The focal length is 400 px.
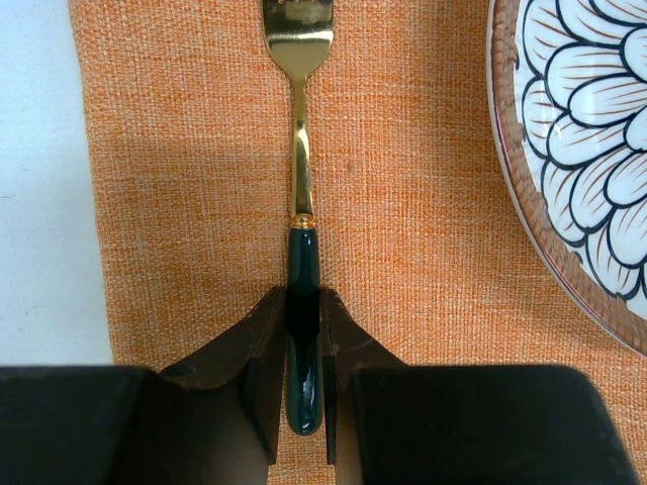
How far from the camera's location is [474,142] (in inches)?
5.52

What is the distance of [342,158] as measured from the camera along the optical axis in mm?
139

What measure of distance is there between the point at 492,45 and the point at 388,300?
89 mm

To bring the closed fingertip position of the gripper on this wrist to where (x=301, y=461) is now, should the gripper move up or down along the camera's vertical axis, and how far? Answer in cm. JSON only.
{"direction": "down", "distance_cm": 6.6}

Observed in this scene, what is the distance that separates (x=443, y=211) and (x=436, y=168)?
16 millimetres

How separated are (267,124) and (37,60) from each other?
8.7 centimetres

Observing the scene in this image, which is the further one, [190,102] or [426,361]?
[426,361]

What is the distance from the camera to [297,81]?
0.431 ft

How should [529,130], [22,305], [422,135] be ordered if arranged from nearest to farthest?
[529,130] < [422,135] < [22,305]

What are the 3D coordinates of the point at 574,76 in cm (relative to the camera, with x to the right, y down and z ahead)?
(8.0, -5.5, 12.6)

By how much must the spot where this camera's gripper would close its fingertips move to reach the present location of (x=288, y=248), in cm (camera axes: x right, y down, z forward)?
(-0.8, -1.6, -0.8)

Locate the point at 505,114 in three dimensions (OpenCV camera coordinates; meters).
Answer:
(0.049, -0.036, 0.107)

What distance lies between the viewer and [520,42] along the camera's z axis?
111 mm

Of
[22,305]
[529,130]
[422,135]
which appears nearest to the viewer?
[529,130]

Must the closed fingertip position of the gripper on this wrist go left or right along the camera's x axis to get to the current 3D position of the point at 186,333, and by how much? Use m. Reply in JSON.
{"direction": "left", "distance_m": 0.045}

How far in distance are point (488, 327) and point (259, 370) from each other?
0.111 m

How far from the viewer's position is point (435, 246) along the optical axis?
0.483 feet

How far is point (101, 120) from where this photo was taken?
0.409 ft

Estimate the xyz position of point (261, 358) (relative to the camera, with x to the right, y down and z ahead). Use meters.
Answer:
(-0.013, 0.022, 0.078)

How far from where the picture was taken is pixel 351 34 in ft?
0.431

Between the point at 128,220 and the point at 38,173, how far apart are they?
50mm

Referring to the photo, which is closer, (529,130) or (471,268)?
(529,130)

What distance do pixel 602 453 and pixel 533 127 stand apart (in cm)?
11.2

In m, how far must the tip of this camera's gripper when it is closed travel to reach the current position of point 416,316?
0.042

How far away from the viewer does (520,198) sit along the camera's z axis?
0.357ft

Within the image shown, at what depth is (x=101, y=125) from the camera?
0.125 metres
